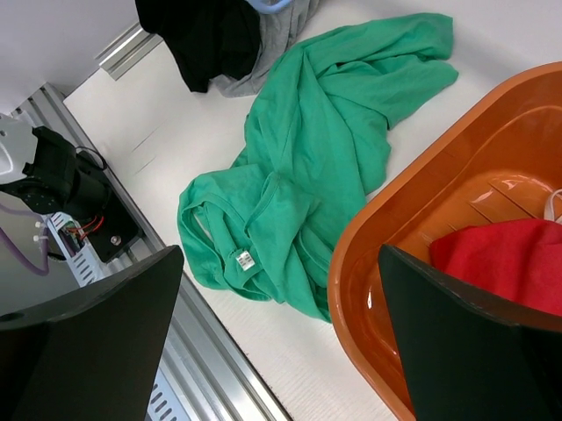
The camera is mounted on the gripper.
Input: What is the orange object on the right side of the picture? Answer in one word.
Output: Tub
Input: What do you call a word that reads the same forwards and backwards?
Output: A palindrome
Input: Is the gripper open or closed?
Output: The gripper is open.
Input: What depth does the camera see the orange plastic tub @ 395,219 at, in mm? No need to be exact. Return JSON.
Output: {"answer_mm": 292}
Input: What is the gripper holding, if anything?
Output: Nothing, it's empty
